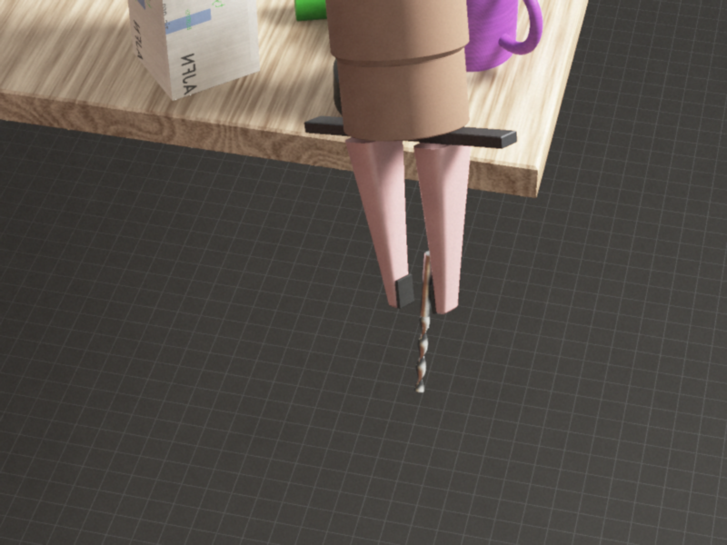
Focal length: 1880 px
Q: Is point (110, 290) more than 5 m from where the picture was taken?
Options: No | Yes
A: No
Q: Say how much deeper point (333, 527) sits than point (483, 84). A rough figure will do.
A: 0.7 m
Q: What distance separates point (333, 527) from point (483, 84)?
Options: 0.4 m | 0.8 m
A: 0.8 m
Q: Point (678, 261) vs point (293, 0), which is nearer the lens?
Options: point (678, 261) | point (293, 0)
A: point (293, 0)
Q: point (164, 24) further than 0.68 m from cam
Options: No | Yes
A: Yes
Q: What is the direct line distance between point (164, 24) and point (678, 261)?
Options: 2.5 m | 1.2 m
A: 1.2 m
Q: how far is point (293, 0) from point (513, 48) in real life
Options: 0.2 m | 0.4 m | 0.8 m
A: 0.2 m
